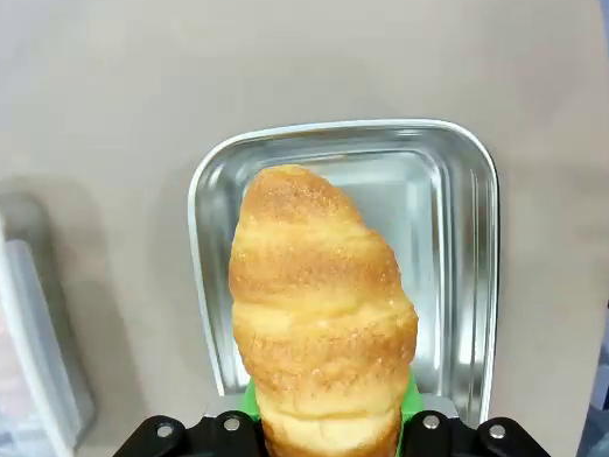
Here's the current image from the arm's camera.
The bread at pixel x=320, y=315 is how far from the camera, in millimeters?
98
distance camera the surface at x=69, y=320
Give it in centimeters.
24.4
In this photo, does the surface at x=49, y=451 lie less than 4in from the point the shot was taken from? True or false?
false
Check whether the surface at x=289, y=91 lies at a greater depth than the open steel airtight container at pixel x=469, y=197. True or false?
true
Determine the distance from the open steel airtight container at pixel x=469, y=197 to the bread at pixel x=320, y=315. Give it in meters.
0.117
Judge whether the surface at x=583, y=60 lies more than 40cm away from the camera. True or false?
false
